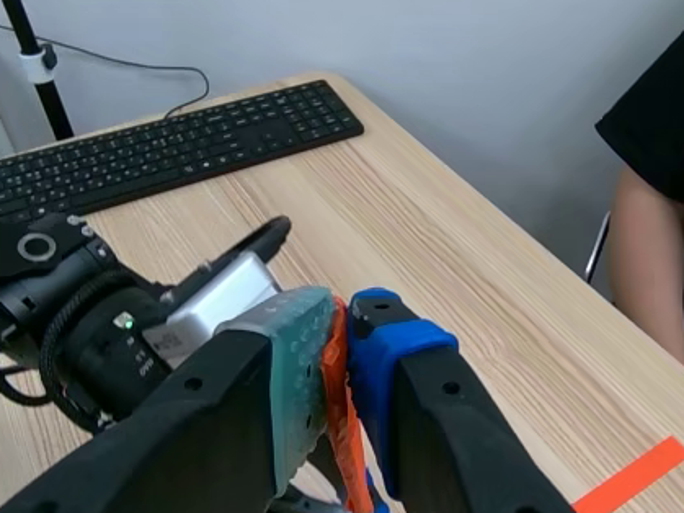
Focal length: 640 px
How far are the surface at [54, 327] and the surface at [671, 218] from each other?
Answer:
63.1 cm.
Can you tell me which is farther away, the surface at [299, 252] or the surface at [203, 118]?
Answer:
The surface at [203, 118].
Give me the range from the camera to the surface at [386, 15].
Answer:
84.2 cm.
Check whether the distance from the camera to the surface at [671, 218] exceeds 40 cm. (yes/no)
Answer:
Yes.
what is distance between the surface at [299, 252] and the surface at [56, 193]
Answer:
26.9 cm.
I need to know which is nearer the camera, the surface at [565, 252] or the surface at [54, 327].
Answer:
The surface at [54, 327].
Camera distance of the surface at [56, 193]?
Answer:
69.9 cm.
